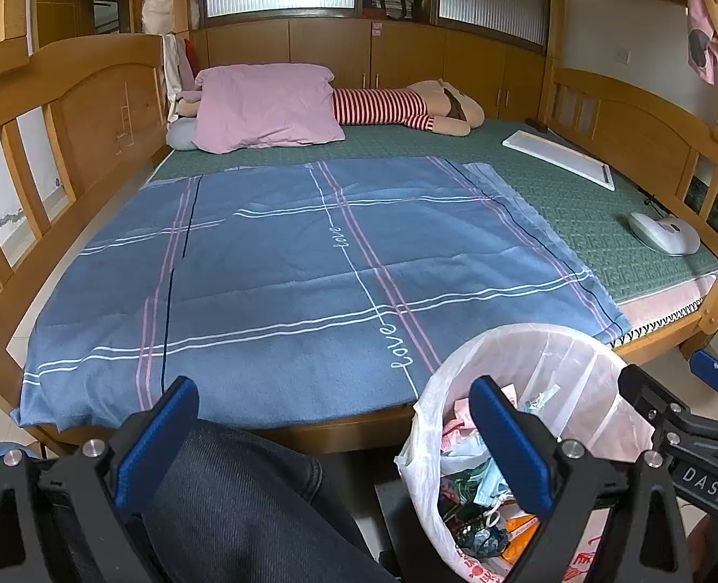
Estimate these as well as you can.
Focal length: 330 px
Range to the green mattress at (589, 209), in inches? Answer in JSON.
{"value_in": 30.2}
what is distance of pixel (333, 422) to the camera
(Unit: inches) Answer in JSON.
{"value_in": 13.3}
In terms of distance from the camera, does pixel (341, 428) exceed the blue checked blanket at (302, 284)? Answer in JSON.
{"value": false}
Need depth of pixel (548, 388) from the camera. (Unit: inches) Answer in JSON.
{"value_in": 12.9}
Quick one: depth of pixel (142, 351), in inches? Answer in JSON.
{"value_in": 14.0}
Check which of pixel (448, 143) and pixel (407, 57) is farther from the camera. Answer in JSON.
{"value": "pixel (407, 57)"}
